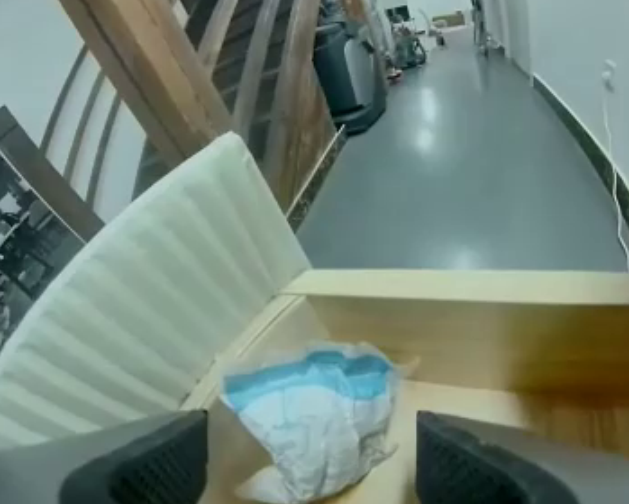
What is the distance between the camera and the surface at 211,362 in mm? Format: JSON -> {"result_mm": 112}
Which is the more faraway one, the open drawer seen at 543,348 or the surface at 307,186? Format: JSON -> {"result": "surface at 307,186"}
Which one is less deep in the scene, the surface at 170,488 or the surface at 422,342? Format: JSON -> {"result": "surface at 170,488"}
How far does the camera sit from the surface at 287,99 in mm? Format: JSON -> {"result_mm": 1166}
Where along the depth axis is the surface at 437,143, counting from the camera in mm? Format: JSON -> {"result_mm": 1375}
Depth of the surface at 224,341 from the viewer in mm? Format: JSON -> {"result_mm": 116}
